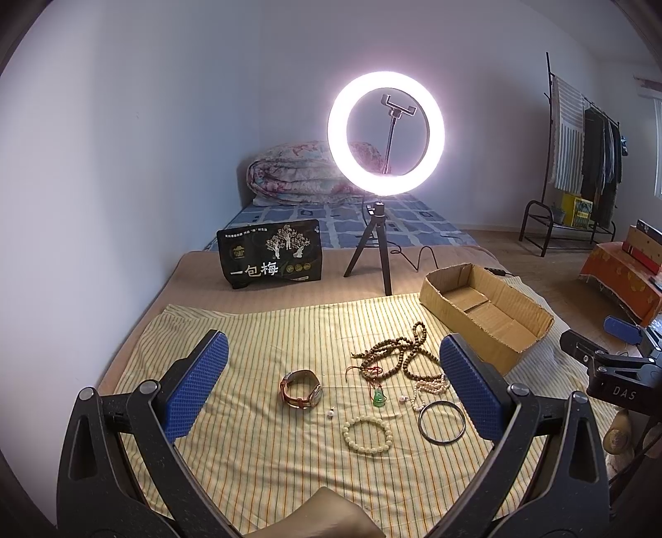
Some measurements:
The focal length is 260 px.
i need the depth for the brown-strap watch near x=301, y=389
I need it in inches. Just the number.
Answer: 13.3
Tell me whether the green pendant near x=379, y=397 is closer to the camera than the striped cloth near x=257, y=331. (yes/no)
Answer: yes
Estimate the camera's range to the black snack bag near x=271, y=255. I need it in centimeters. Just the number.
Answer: 56.3
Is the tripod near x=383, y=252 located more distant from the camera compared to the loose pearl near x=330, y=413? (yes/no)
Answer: yes
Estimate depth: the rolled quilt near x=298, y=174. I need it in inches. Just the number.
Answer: 48.8
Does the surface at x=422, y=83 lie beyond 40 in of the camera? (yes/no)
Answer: yes
